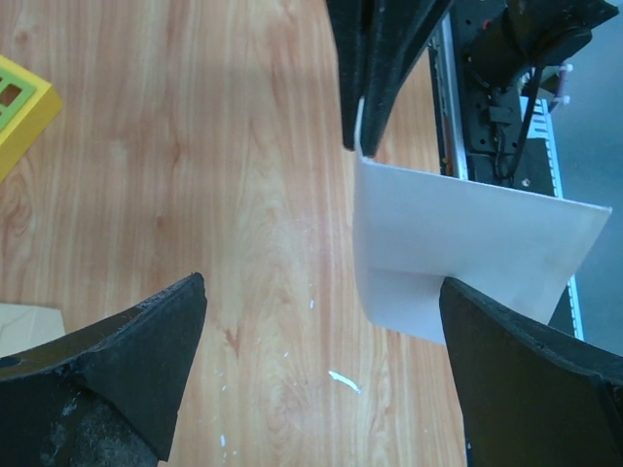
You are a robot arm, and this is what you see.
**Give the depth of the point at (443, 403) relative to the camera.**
0.37 m

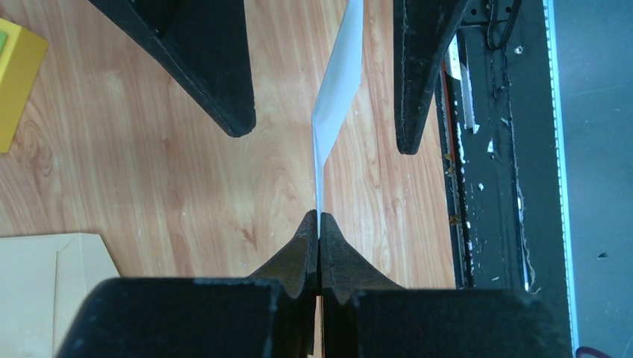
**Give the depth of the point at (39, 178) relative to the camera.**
0.26 m

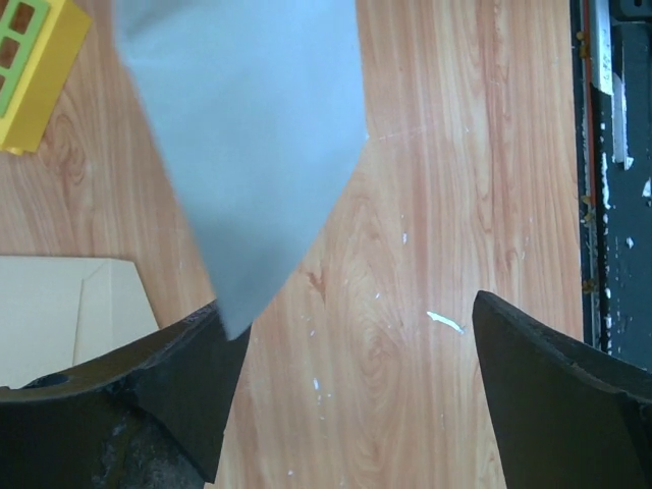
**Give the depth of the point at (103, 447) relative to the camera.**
0.07 m

